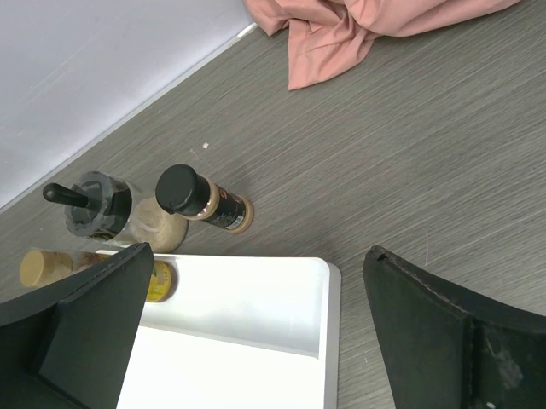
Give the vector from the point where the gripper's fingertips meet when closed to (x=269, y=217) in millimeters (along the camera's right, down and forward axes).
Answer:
(4, -7, 221)

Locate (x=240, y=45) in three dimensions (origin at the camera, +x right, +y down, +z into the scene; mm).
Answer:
(-40, -191, 444)

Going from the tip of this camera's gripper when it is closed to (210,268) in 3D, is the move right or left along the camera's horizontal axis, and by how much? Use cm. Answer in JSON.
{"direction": "left", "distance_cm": 5.7}

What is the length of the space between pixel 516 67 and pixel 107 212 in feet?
1.202

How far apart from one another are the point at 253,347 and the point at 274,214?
126 mm

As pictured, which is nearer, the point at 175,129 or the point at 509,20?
the point at 509,20

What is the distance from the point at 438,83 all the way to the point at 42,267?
36.0 cm

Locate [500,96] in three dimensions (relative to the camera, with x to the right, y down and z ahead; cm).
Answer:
(18.9, -9.0, 31.1)

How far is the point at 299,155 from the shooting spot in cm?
37.4

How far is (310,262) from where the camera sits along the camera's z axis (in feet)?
0.981

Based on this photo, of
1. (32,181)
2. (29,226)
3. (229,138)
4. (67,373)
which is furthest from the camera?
(32,181)

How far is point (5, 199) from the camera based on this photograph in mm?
573

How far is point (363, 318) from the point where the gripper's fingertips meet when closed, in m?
0.196

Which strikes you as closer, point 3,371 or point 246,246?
point 3,371

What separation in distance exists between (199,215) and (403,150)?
0.618 ft

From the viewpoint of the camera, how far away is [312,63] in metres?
0.377

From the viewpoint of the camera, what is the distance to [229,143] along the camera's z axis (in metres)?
0.413

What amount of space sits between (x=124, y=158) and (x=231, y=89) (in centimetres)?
16.9

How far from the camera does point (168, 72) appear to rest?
0.483 m

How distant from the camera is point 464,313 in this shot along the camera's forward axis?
0.261 ft

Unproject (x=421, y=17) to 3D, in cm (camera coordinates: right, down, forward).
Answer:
(12.6, -15.9, 31.7)

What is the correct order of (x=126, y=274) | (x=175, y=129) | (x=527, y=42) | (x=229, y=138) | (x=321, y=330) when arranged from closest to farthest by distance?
1. (x=126, y=274)
2. (x=321, y=330)
3. (x=527, y=42)
4. (x=229, y=138)
5. (x=175, y=129)

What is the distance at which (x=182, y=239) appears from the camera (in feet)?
1.319

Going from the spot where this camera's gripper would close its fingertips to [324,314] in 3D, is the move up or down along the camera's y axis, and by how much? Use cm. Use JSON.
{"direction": "down", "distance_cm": 6.5}

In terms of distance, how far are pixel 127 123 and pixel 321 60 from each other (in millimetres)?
275

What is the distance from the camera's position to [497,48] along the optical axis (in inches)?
12.63
